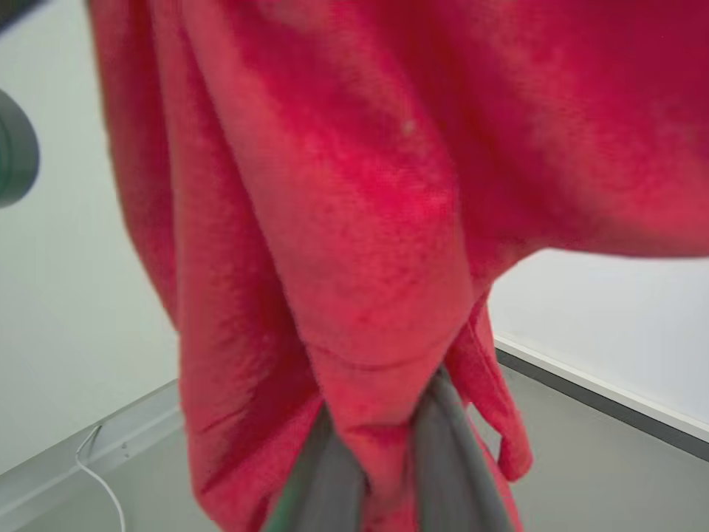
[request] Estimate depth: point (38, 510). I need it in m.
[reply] 0.554 m
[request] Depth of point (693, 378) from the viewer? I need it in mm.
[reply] 485 mm
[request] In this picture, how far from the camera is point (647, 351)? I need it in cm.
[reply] 53.1 cm
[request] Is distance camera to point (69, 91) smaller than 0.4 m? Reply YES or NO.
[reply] NO
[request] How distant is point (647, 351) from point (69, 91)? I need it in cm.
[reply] 92.6 cm
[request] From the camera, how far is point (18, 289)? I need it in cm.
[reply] 52.2 cm
